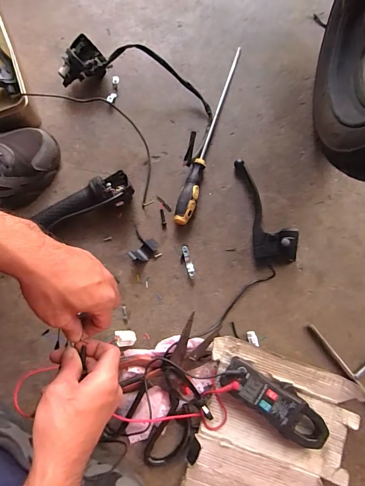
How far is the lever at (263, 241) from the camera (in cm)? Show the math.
Edges: (241, 159), (265, 267)
Actual span across the view ≈ 17.3 cm
Apparent span = √((265 − 241)² + (267 − 159)²) = 111 px
Focal length ≈ 310 px
Distance from the camera = focal length × actual span ÷ apparent span = 310 × 17.3 ÷ 111 = 48.3 cm
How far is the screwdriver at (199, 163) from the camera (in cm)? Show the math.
Edges: (237, 49), (186, 224)
Actual span across the view ≈ 30.9 cm
Apparent span = √((237 − 186)² + (224 − 49)²) = 182 px
Distance from the camera = focal length × actual span ÷ apparent span = 310 × 30.9 ÷ 182 = 52.6 cm
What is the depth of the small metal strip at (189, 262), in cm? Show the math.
Edges: (184, 245), (192, 278)
Actual span across the view ≈ 5.5 cm
Apparent span = √((192 − 184)² + (278 − 245)²) = 34 px
Distance from the camera = focal length × actual span ÷ apparent span = 310 × 5.5 ÷ 34 = 50.1 cm
